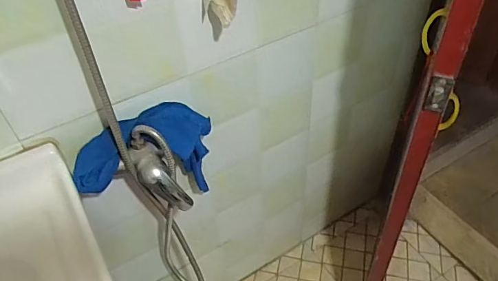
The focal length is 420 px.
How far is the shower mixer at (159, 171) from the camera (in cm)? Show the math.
Endpoints: (144, 140), (188, 209)
Actual size ~ 14.4 cm
Size in the image = sqrt((188 - 144)**2 + (209 - 140)**2) = 82 px
Depth = focal length * actual size / size in the image = 420 * 14.4 / 82 = 73.8 cm
